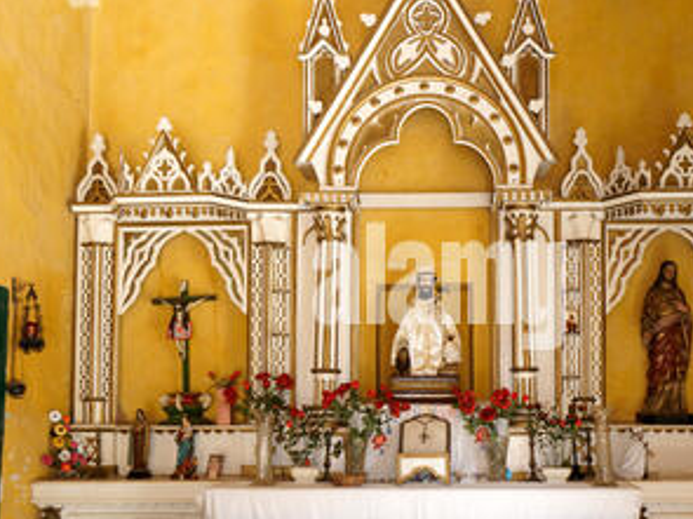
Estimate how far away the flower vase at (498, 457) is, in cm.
690.2
